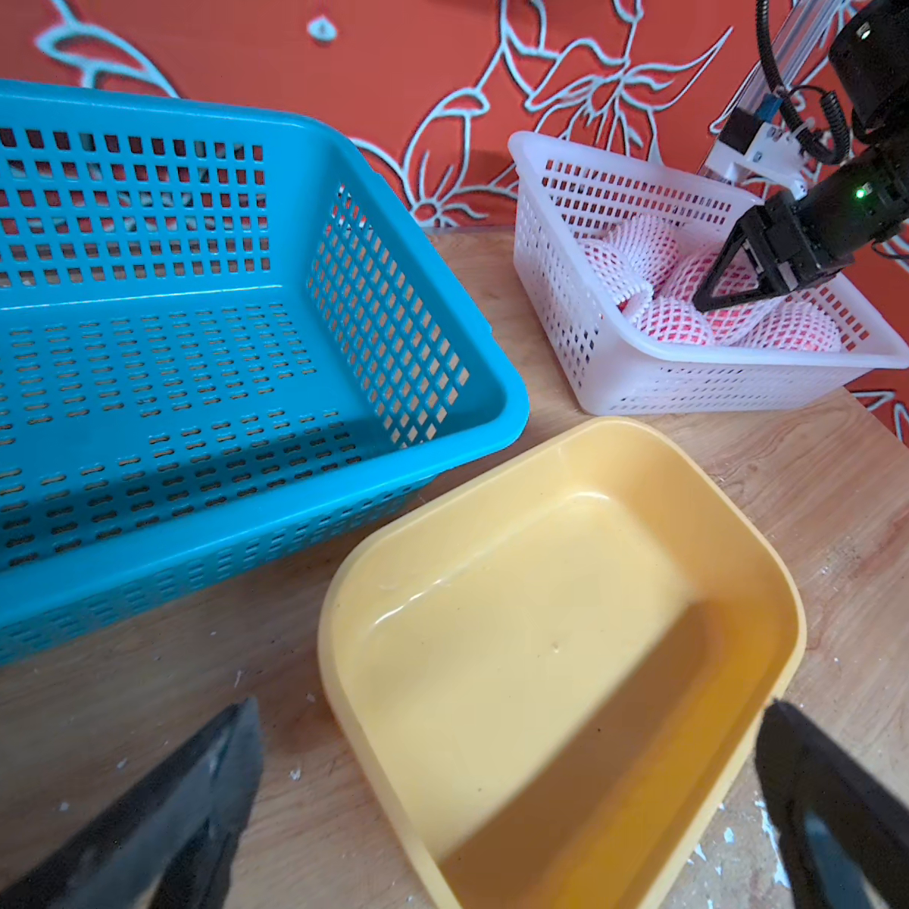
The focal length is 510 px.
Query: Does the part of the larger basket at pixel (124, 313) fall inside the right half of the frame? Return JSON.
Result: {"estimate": "no"}
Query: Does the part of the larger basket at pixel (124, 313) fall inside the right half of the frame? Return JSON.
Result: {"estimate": "no"}
